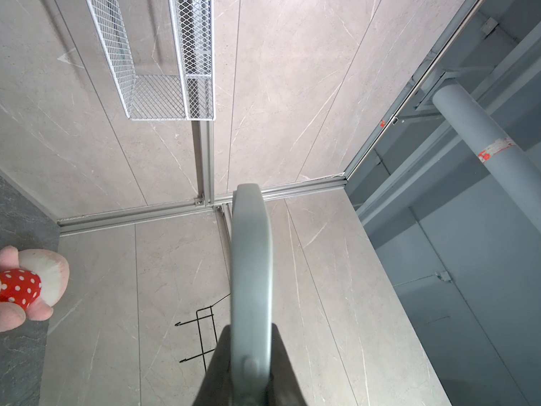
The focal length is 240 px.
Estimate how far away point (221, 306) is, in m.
0.671
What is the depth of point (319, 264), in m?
0.763
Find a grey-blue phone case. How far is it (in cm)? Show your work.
Location: (252, 268)
Edge pixels: (230, 307), (271, 307)
Size in pixels = 271 - 230 = 41 px
True size: about 1.1 cm
Depth = focal length * true size / size in pixels = 240 * 1.1 / 41 = 6.4 cm
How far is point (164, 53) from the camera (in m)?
0.407
